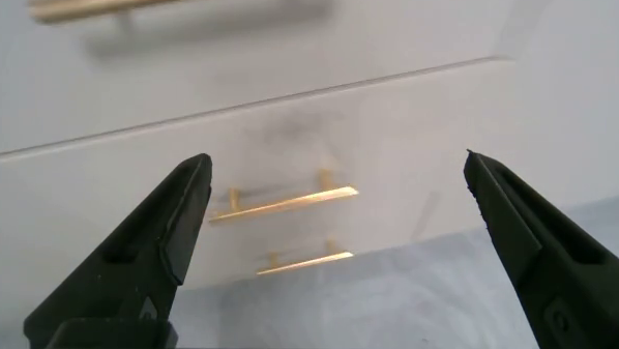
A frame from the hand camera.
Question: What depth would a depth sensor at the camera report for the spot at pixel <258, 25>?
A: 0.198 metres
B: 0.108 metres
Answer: A: 0.198 metres

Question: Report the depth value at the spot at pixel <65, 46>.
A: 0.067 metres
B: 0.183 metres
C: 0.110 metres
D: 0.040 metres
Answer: B: 0.183 metres

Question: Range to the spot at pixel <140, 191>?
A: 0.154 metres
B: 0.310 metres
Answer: B: 0.310 metres

